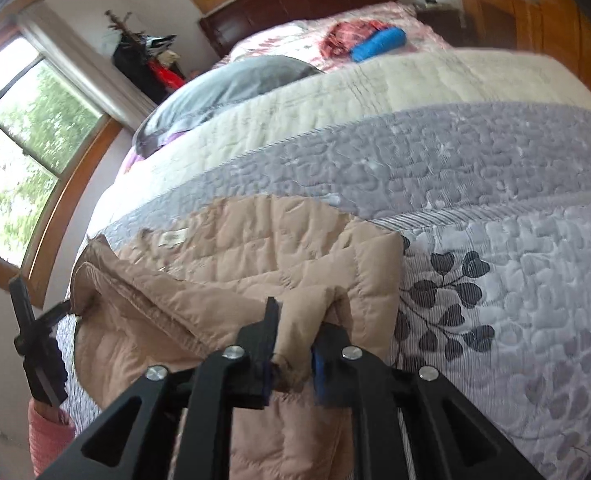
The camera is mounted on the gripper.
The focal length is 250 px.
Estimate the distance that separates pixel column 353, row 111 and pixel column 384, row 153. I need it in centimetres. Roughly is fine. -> 10 centimetres
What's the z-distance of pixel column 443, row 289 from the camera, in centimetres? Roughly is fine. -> Pixel column 443, row 289 sits about 17 centimetres away.
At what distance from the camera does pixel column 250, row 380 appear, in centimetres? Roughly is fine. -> Looks like 7 centimetres.
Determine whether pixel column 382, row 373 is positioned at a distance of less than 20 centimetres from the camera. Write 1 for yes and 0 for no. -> 1
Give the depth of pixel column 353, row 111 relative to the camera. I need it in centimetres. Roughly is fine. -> 30 centimetres or so.
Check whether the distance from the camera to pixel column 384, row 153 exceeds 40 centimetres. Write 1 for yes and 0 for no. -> 0
